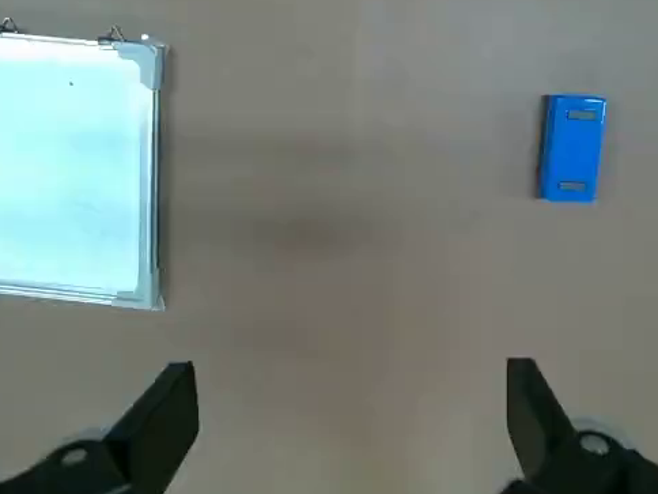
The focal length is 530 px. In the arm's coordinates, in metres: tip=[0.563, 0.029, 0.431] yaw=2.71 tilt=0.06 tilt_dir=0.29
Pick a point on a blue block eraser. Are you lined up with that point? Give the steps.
Blue block eraser: pixel (575, 114)
Going straight down, the gripper lands at: (396, 168)
Error right in the picture ~ 0.180 m
Error up in the picture ~ 0.056 m
Picture right, in the arm's axes = (cos(yaw), sin(yaw)) = (cos(2.71), sin(2.71)) = (-0.908, 0.418)
Picture up, in the arm's axes = (-sin(yaw), cos(yaw)) = (-0.418, -0.908)
Move = error right * picture right + error up * picture up = 0.180 * (-0.908, 0.418) + 0.056 * (-0.418, -0.908) = (-0.187, 0.024) m
New position = tip + move = (0.563, 0.029) + (-0.187, 0.024) = (0.376, 0.053) m
Length of the move = sqrt((-0.187)**2 + 0.024**2) = 0.189 m
Lined up (within 0.02 m)? 0.189 >= 0.02, so no
